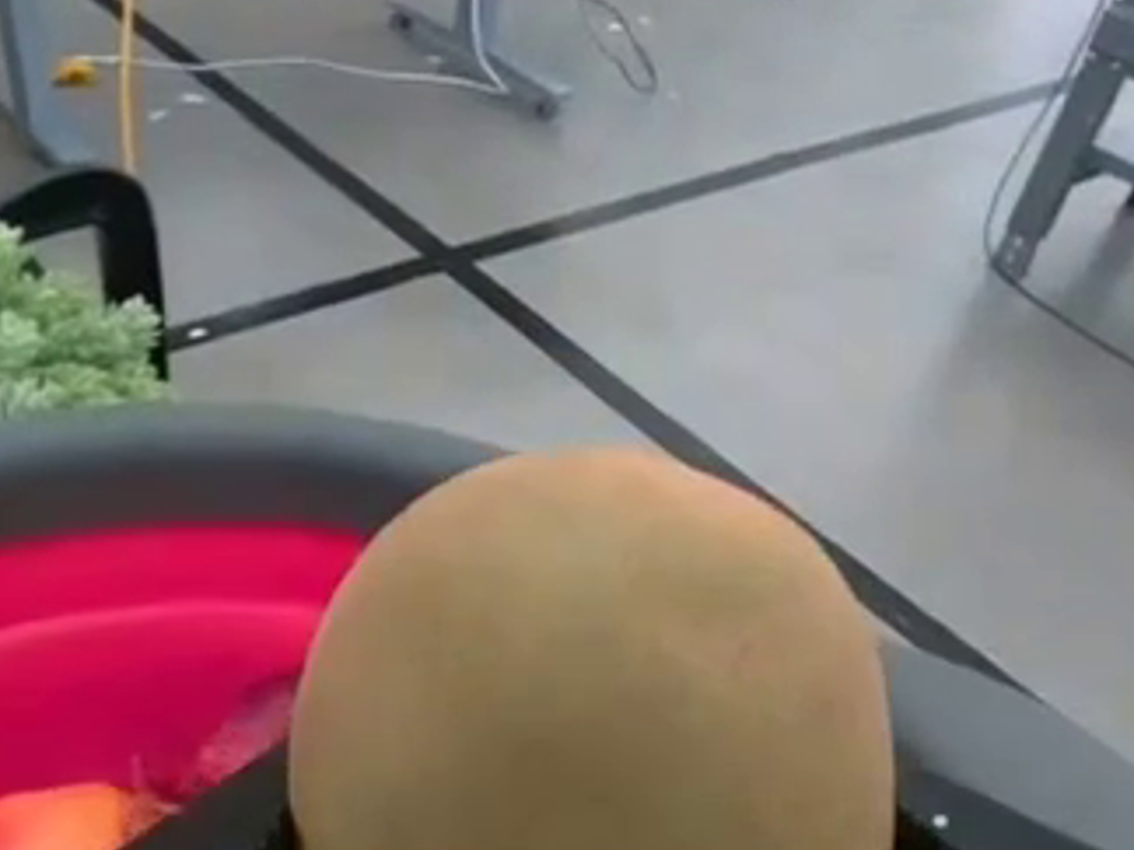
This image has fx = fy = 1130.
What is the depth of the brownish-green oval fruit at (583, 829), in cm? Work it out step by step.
Actual span ≈ 4.4 cm
Opposite edges: (299, 829), (890, 829)
Apparent span = 890 − 299 = 591 px
Depth = focal length × actual span / apparent span = 1130 × 4.4 / 591 = 8.4 cm
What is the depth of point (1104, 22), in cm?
209.7
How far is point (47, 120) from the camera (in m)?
2.450
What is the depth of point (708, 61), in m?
3.219
